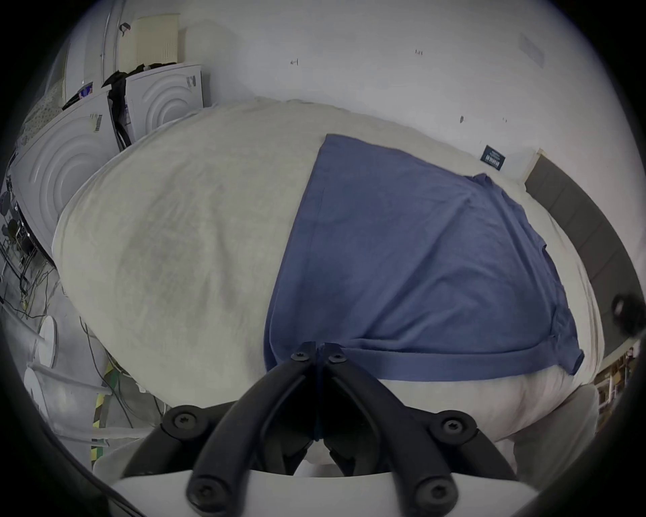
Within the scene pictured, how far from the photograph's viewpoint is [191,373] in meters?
0.11

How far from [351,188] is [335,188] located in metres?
0.02

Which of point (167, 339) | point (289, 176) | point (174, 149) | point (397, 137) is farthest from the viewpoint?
point (397, 137)

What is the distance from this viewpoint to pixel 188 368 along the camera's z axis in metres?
0.11

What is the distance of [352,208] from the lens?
23.5cm

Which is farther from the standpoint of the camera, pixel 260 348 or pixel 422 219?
pixel 422 219

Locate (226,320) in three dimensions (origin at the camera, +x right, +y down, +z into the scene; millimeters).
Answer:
(-79, 50, 139)

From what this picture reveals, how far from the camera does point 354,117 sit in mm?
647

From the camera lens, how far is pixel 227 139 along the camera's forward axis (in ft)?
1.15

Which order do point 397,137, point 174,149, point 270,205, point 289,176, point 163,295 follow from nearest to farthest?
point 163,295 < point 270,205 < point 289,176 < point 174,149 < point 397,137

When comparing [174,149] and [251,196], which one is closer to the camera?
[251,196]

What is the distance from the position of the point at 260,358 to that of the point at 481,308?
245 millimetres

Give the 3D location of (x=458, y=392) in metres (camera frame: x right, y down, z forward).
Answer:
(0.131, 0.129, 0.125)

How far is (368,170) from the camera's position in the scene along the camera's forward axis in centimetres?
30.6

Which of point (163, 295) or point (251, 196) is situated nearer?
point (163, 295)

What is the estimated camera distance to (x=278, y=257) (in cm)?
18.0

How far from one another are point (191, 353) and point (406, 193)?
34.3 centimetres

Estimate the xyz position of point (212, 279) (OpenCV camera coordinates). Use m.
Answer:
(-0.102, 0.018, 0.157)

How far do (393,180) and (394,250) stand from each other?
0.536 feet

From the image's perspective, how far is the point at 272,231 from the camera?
19.8 centimetres

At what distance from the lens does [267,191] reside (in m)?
0.24

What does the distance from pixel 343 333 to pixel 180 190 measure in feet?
0.97

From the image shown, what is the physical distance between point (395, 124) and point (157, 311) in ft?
3.56
